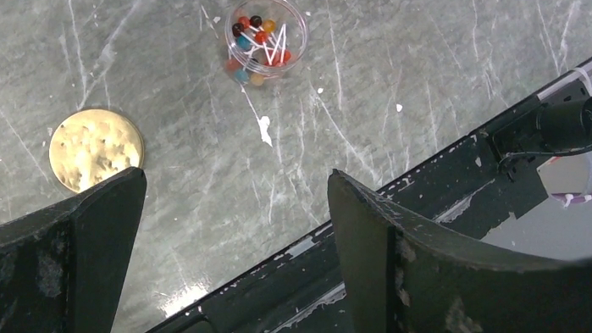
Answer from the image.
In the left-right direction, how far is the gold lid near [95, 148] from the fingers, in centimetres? The left-right offset of the gold lid near [95, 148] with respect to the end effector is 14.0 cm left.
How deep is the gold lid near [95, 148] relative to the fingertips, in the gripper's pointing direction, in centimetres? Only counting the approach direction, the gold lid near [95, 148] is forward of the fingertip plane by 12.1 cm.
